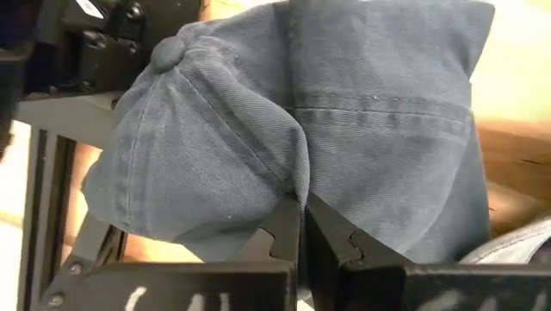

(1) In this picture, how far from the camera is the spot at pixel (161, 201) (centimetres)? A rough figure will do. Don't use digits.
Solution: Eleven centimetres.
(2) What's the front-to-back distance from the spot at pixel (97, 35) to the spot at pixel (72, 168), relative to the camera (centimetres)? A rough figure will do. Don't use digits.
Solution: Ten centimetres.
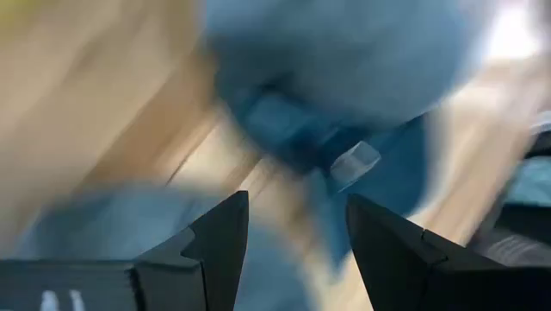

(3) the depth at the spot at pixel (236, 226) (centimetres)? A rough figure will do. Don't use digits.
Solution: Eight centimetres.
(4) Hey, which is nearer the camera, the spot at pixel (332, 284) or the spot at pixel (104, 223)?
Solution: The spot at pixel (104, 223).
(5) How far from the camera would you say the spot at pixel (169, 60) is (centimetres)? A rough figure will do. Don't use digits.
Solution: Eighteen centimetres.
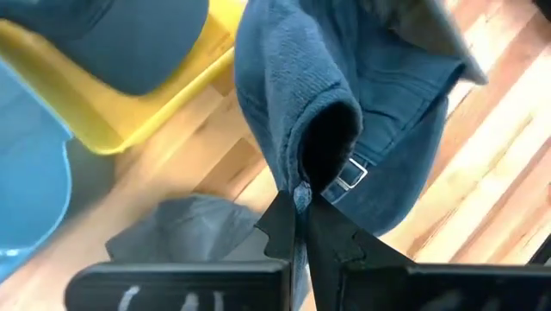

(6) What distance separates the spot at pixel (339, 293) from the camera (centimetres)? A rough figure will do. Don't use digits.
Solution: Six centimetres.
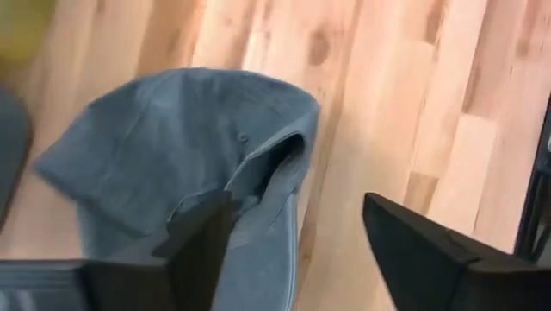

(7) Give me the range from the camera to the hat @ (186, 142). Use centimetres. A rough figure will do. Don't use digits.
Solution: Twenty-two centimetres.
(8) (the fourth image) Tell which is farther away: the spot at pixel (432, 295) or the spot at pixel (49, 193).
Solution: The spot at pixel (49, 193).
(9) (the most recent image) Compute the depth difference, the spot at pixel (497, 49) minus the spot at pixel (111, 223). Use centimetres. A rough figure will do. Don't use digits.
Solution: Eight centimetres.
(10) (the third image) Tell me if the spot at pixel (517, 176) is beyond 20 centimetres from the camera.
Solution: Yes.
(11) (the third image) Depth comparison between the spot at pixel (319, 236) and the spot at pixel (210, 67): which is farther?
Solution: The spot at pixel (210, 67).
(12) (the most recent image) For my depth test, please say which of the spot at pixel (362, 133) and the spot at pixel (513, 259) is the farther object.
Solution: The spot at pixel (362, 133).
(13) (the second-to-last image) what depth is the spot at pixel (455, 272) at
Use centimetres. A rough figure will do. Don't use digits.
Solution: Three centimetres.
